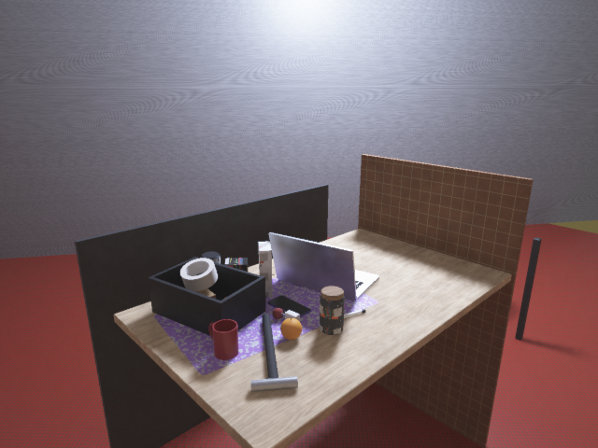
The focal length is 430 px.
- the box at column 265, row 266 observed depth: 4.7 ft.
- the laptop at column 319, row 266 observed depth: 4.7 ft.
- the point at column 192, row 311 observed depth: 4.1 ft.
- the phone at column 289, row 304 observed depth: 4.6 ft.
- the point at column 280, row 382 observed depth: 3.3 ft.
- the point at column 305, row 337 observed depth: 4.0 ft.
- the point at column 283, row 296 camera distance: 4.7 ft.
